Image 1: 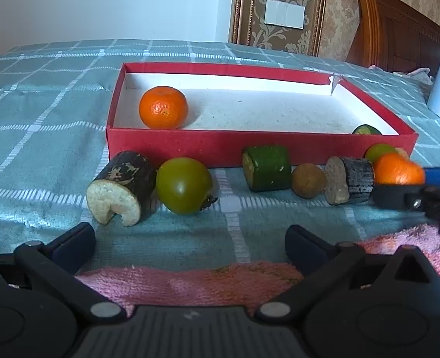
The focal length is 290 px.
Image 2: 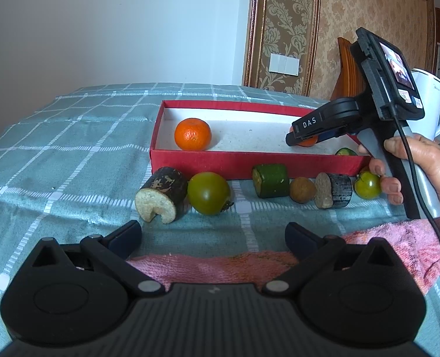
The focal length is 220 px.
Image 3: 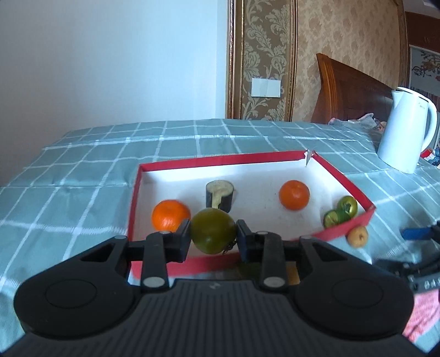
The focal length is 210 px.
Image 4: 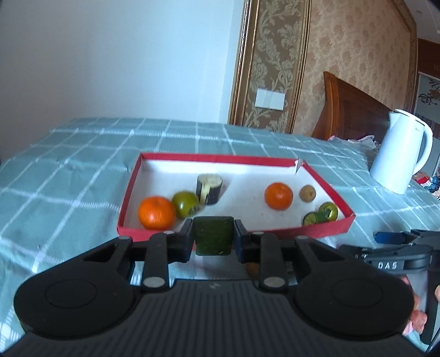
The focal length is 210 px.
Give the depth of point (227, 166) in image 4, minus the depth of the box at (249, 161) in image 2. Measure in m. 0.166
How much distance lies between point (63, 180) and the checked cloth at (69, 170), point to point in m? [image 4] 0.037
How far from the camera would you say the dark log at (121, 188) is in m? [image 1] 0.145
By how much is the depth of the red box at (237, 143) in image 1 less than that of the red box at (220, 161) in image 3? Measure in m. 0.129
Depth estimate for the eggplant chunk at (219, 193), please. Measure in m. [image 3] 0.244
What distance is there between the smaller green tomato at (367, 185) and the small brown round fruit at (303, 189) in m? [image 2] 0.090
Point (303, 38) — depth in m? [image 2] 0.846
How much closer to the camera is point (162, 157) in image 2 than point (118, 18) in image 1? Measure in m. 0.570
